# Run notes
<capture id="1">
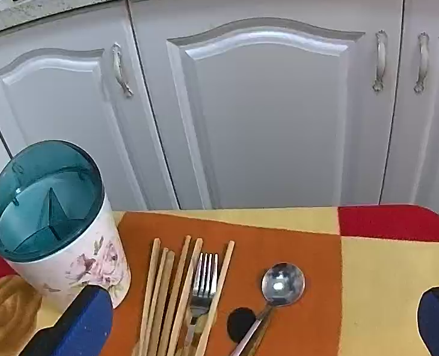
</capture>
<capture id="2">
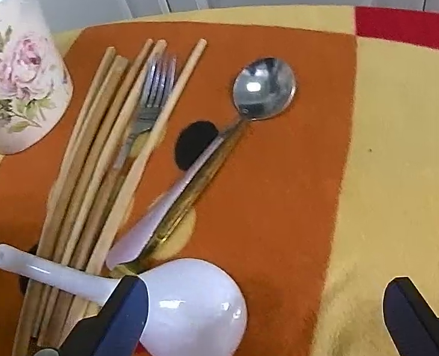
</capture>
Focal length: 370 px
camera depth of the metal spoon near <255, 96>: 21.6 cm
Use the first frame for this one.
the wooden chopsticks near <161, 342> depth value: 31.1 cm
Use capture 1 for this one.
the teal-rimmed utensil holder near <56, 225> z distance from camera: 33.5 cm
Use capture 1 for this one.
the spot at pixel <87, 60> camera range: 65.3 cm
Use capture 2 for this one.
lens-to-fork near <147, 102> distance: 25.3 cm
